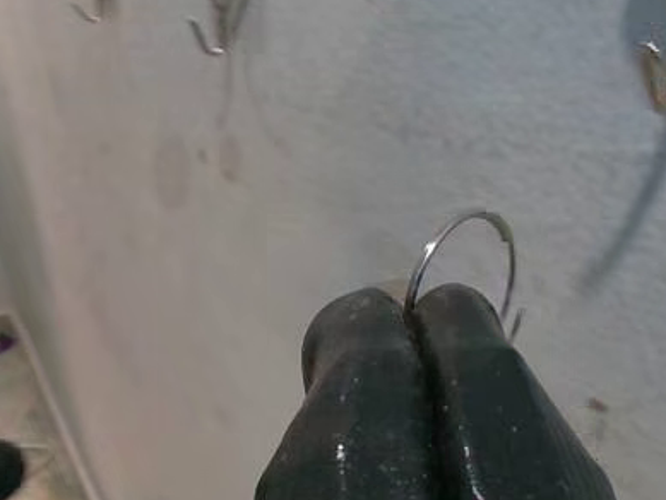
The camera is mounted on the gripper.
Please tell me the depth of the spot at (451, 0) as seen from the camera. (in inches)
It's about 7.9 in away.
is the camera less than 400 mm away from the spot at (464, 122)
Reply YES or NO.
YES
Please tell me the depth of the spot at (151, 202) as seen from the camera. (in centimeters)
The camera is 54.4 cm from the spot at (151, 202).
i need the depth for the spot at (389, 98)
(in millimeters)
About 235 mm.
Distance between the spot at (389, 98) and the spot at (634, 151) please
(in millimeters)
About 100 mm apart.
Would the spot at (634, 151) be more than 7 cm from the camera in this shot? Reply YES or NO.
YES
